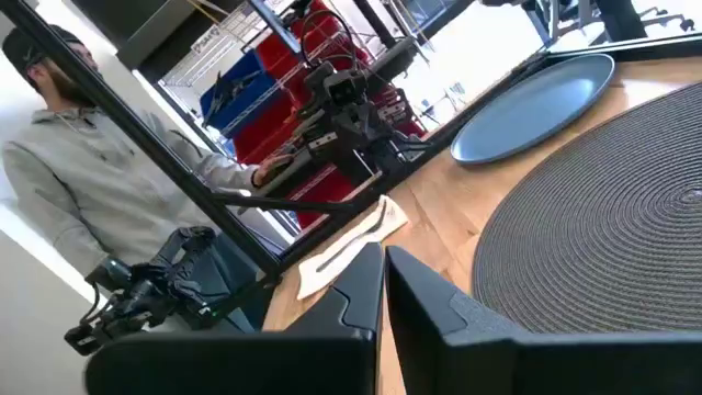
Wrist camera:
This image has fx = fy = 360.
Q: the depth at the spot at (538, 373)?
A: 3.5cm
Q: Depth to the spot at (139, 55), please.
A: 311.9cm
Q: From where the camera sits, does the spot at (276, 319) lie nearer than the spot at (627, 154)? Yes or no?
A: No
